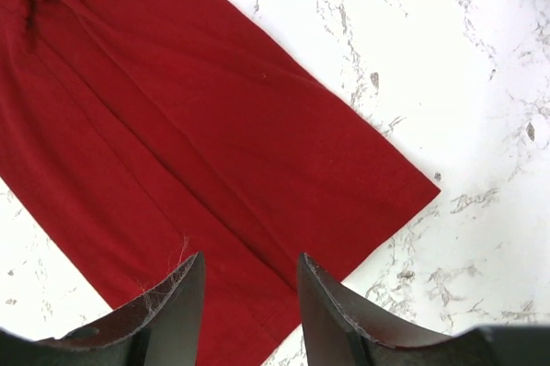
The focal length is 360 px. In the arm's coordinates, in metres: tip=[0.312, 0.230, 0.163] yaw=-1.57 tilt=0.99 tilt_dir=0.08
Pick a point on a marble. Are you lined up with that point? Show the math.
Marble: at (444, 70)
Where the gripper would land if lowered vertically: (272, 261)
Gap right in the image ≈ 0.145 m
Gap up in the image ≈ 0.155 m
Image right, in the arm's axes = (cos(yaw), sin(yaw)) = (cos(-1.57), sin(-1.57)) = (0.001, -1.000)
Image up, in the arm's axes = (-sin(yaw), cos(yaw)) = (1.000, 0.001)
Move = gap right · image right + gap up · image up = 0.145 · (0.001, -1.000) + 0.155 · (1.000, 0.001) = (0.155, -0.145) m
Goal = tip + move = (0.312, 0.230) + (0.155, -0.145) = (0.467, 0.085) m
Length of the move = √(0.155² + (-0.145)²) = 0.212 m
Lined up (within 0.02 m)? 0.212 ≥ 0.02, so no
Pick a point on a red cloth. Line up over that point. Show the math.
Red cloth: at (156, 132)
Where the gripper would land if lowered vertically: (272, 261)
Gap right in the image ≈ -0.097 m
Gap up in the image ≈ 0.111 m
Image right, in the arm's axes = (cos(yaw), sin(yaw)) = (cos(-1.57), sin(-1.57)) = (0.001, -1.000)
Image up, in the arm's axes = (-sin(yaw), cos(yaw)) = (1.000, 0.001)
Move = gap right · image right + gap up · image up = -0.097 · (0.001, -1.000) + 0.111 · (1.000, 0.001) = (0.111, 0.097) m
Goal = tip + move = (0.312, 0.230) + (0.111, 0.097) = (0.423, 0.327) m
Length of the move = √(0.111² + 0.097²) = 0.147 m
Lined up to begin with (within 0.02 m)? 0.147 ≥ 0.02, so no
